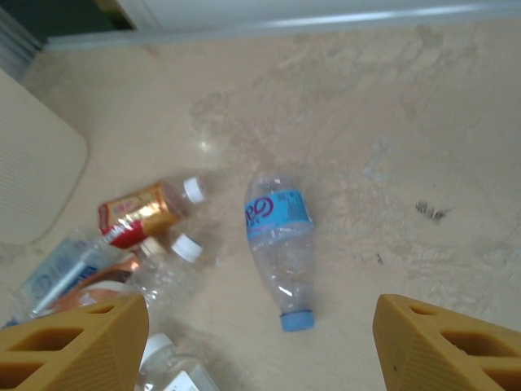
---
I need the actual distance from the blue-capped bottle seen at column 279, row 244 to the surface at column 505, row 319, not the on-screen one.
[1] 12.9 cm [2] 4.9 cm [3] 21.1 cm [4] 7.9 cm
3
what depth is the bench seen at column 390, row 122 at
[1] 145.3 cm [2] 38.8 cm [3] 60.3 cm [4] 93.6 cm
2
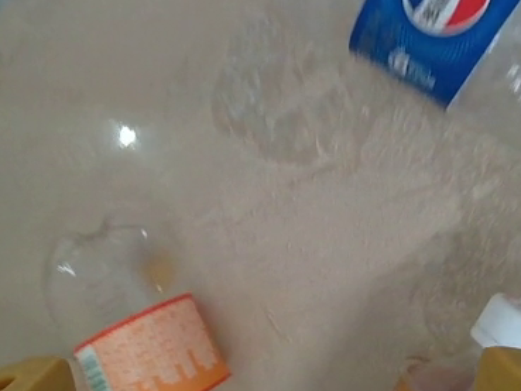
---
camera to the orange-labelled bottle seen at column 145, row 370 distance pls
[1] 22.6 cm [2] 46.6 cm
1
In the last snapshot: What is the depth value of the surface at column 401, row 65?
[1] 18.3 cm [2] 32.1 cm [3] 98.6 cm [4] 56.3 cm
1
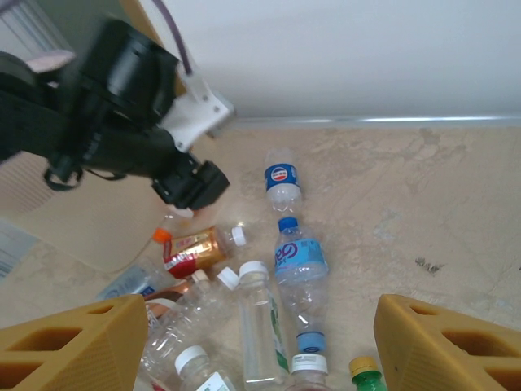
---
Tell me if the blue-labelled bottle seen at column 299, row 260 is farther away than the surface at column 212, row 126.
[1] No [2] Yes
2
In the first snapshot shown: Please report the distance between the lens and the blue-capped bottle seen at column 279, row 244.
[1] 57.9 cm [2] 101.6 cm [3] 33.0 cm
3
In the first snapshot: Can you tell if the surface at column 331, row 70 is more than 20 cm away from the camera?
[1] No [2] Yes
2
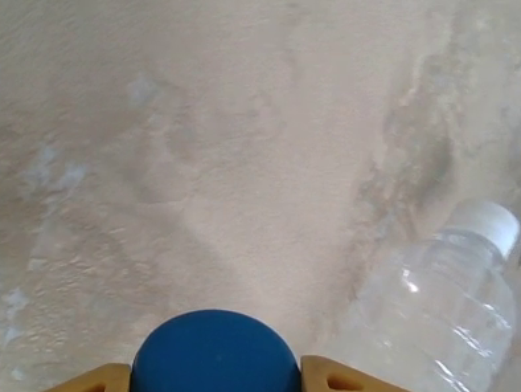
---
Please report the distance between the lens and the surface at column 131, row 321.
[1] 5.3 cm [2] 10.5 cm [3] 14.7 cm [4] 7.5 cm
3
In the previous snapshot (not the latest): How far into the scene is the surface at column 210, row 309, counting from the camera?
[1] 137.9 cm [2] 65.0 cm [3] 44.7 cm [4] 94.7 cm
3
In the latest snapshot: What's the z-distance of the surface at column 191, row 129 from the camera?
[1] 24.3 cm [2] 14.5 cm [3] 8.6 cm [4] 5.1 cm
2
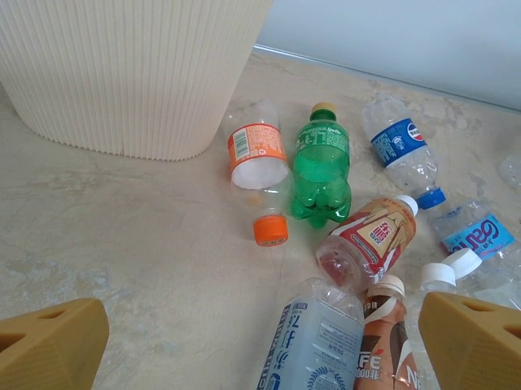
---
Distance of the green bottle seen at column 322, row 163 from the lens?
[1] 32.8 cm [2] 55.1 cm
1
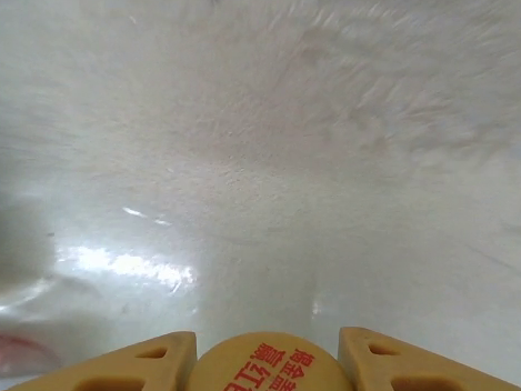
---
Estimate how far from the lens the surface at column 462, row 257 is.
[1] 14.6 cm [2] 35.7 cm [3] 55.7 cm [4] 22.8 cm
1
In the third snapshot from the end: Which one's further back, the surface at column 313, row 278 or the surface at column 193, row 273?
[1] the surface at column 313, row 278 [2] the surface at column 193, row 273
1
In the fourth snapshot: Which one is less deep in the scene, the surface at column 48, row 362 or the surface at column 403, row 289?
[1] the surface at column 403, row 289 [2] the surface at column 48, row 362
2
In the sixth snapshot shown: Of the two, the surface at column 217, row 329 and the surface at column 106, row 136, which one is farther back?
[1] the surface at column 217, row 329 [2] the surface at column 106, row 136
1
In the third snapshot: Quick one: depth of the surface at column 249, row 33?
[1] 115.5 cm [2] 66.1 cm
2
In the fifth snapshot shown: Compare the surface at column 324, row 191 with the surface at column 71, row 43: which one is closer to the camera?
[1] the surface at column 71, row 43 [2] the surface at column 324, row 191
1
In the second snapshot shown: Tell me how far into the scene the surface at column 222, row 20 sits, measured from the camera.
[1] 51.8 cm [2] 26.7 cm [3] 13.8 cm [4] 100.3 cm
2
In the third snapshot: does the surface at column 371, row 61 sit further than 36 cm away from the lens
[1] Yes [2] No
1
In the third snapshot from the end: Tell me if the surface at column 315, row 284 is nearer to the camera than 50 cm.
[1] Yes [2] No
1
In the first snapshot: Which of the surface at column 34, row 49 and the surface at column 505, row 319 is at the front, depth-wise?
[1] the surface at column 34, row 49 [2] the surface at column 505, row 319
2
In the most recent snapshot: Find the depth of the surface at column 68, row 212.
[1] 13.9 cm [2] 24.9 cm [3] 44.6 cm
1
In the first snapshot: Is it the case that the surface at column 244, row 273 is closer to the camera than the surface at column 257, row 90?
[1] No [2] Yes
2
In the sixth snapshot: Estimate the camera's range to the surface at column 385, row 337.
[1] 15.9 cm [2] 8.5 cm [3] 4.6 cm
2
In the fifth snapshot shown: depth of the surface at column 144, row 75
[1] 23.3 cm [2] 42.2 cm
1
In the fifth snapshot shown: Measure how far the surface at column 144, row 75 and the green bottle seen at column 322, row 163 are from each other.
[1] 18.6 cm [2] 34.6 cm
1
